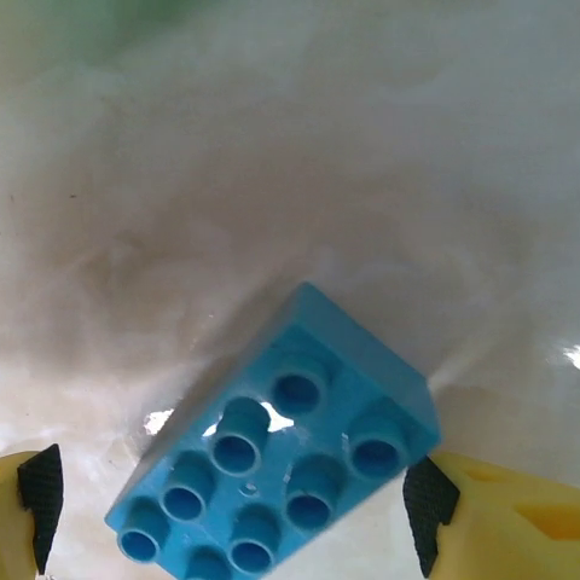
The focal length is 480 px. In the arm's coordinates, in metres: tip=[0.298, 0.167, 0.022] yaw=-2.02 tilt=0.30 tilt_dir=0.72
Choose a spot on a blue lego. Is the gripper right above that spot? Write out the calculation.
Blue lego: at (283, 453)
Going straight down, the gripper lands at: (231, 474)
Error right in the image ≈ 0.010 m
Error up in the image ≈ 0.011 m
Image right, in the arm's axes = (cos(yaw), sin(yaw)) = (cos(-2.02), sin(-2.02)) = (-0.434, -0.901)
Image up, in the arm's axes = (-sin(yaw), cos(yaw)) = (0.901, -0.434)
Move = error right · image right + error up · image up = 0.010 · (-0.434, -0.901) + 0.011 · (0.901, -0.434) = (0.006, -0.014) m
Target = tip + move = (0.298, 0.167) + (0.006, -0.014) = (0.304, 0.153) m
Distance to move = √(0.006² + (-0.014)²) = 0.015 m
Lined up (within 0.02 m)? 0.015 < 0.02, so yes
